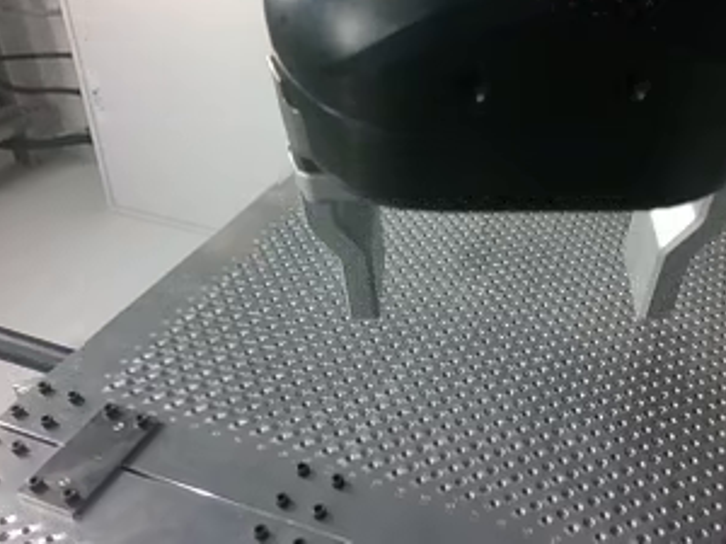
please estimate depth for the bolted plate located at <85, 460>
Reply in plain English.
That's 22.1in.

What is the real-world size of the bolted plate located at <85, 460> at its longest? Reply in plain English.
Somewhere around 3.9in.

